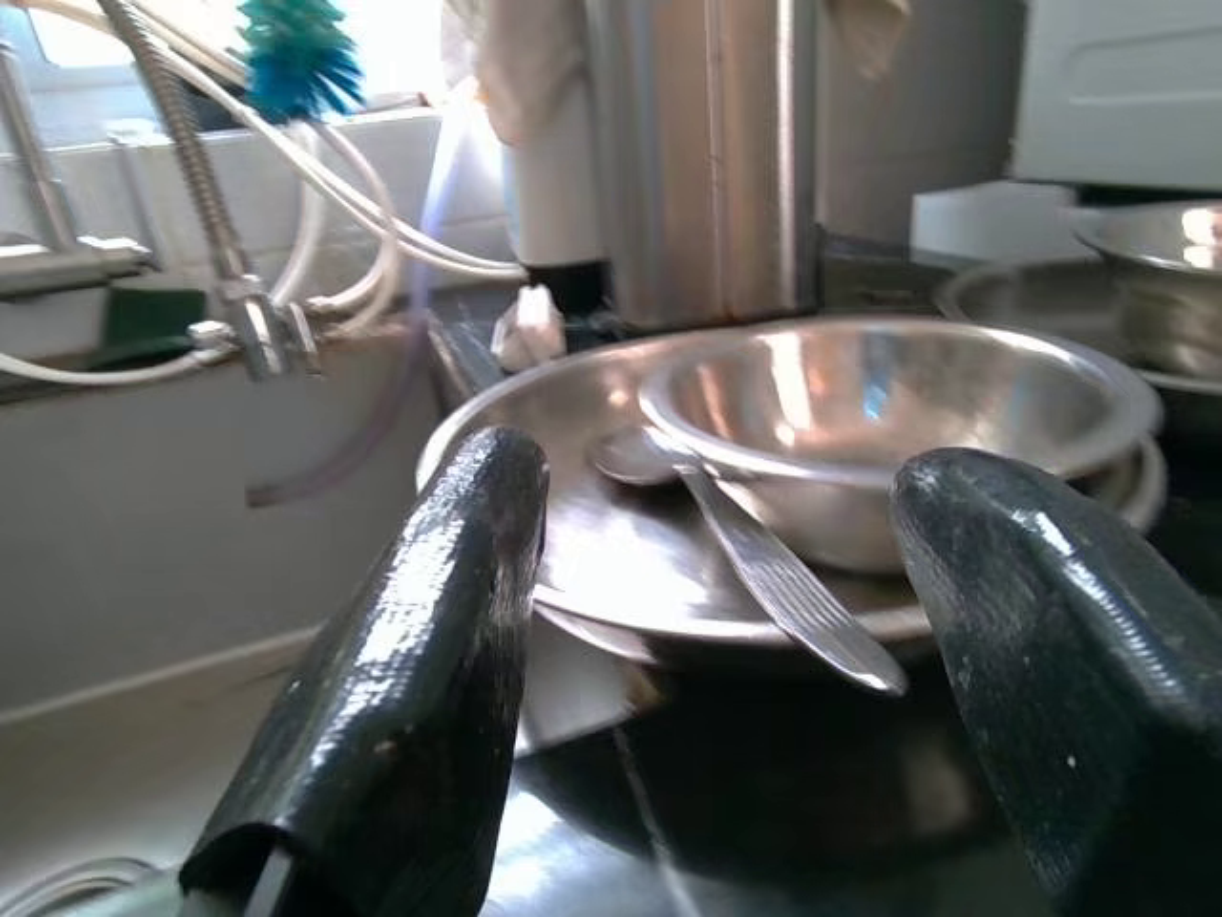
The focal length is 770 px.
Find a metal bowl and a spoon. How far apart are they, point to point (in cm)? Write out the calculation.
Metal bowl: pixel (804, 415), depth ≈ 24.4 cm
Spoon: pixel (634, 457), depth ≈ 25.1 cm
Offset in the image plane ≈ 5.6 cm
Depth offset = 25.1 − 24.4 = 0.7 cm
Straight-line distance = √(offset in the image plane² + depth offset²) = √(5.6² + 0.7²) = 5.6 cm
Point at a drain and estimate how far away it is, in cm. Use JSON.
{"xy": [90, 879], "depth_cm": 42.9}
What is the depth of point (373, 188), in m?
0.47
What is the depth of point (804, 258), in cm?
39.6
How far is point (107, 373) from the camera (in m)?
0.47
